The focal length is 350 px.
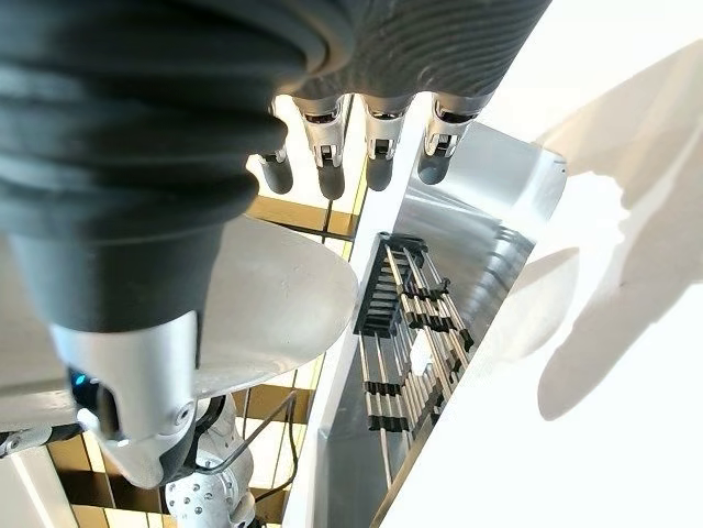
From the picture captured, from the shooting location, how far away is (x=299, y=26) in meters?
0.061

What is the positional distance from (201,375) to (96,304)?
0.357 feet

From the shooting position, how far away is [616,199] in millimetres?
160

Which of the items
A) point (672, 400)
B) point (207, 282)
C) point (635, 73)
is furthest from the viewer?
point (635, 73)

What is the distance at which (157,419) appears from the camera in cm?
9.3

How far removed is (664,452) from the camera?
0.115m

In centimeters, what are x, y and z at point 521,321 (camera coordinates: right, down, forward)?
(10.7, 2.3, 20.1)

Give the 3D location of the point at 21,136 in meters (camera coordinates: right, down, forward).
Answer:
(-0.045, -0.021, 0.049)

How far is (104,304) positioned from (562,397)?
18.4cm

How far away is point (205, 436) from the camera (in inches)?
13.86

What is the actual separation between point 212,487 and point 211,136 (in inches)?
15.52

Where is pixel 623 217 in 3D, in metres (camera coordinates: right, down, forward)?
(0.128, -0.029, 0.154)

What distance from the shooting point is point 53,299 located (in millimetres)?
65

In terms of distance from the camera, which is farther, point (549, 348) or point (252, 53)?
point (549, 348)

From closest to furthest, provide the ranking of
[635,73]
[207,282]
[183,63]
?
[183,63], [207,282], [635,73]

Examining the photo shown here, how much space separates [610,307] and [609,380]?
0.031 m

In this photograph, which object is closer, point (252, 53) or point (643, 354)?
point (252, 53)

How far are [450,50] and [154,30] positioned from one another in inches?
2.62

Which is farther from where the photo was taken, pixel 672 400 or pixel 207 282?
pixel 672 400

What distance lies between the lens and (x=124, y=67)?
0.047 metres

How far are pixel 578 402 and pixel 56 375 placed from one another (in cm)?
22.5

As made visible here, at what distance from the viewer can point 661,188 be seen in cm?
13.9

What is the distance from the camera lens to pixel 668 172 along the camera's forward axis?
0.139 metres
